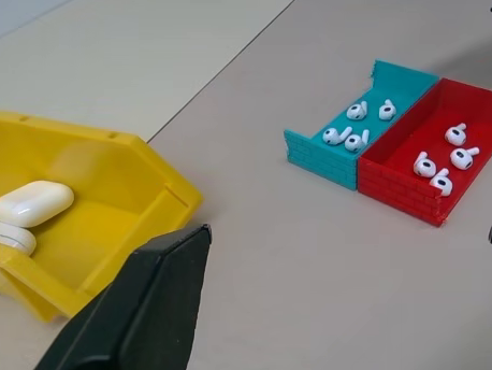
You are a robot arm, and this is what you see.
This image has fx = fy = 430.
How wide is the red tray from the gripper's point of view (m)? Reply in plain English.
Something like 0.076 metres.
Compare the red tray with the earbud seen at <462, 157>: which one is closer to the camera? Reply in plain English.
I'd say the earbud.
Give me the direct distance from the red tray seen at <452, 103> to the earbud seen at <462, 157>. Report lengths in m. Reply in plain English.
Somewhere around 0.078 metres.
